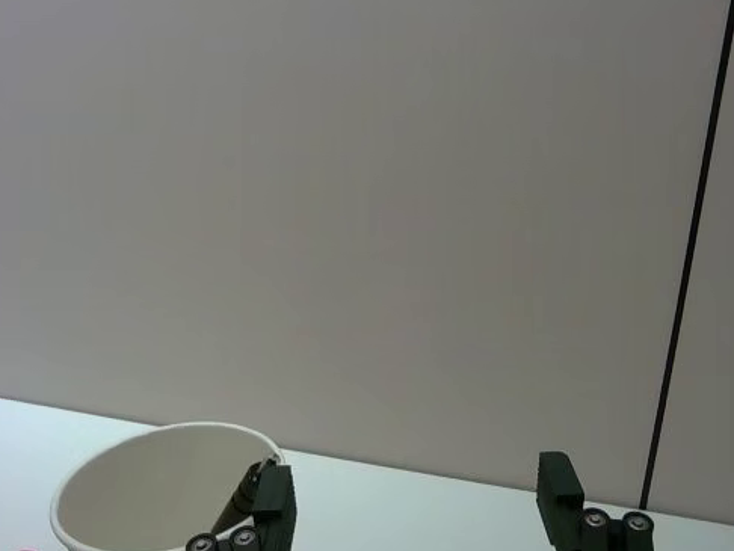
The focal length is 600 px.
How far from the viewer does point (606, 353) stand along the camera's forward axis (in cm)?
36.4

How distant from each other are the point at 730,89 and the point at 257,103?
270 millimetres

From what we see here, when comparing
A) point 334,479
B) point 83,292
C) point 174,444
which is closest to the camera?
point 174,444

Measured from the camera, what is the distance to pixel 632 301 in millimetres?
349

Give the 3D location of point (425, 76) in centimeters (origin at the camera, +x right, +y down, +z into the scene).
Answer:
(3.4, -11.5, 34.6)

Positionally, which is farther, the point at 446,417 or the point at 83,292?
the point at 83,292

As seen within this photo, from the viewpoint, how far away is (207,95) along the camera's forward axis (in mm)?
395

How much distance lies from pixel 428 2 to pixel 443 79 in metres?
0.041

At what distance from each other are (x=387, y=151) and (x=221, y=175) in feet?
0.391

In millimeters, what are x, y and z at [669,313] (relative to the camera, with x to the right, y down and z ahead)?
(181, 22, 344)

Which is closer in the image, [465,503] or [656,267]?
[656,267]

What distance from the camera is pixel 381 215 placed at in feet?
1.258

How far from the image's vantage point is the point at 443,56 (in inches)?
13.37

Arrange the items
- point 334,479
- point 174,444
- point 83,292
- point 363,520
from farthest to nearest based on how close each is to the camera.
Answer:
1. point 83,292
2. point 334,479
3. point 363,520
4. point 174,444

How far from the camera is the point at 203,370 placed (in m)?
0.475

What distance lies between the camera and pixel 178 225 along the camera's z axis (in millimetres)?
436

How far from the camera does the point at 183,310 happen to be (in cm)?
46.0

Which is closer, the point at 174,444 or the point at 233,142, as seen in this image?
the point at 174,444

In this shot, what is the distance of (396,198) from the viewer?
0.376 meters

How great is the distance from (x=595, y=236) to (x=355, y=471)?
0.238m

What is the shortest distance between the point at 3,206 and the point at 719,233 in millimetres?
505

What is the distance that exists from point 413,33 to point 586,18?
9.4cm

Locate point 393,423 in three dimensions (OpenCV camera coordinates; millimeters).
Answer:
(20, 109, 434)
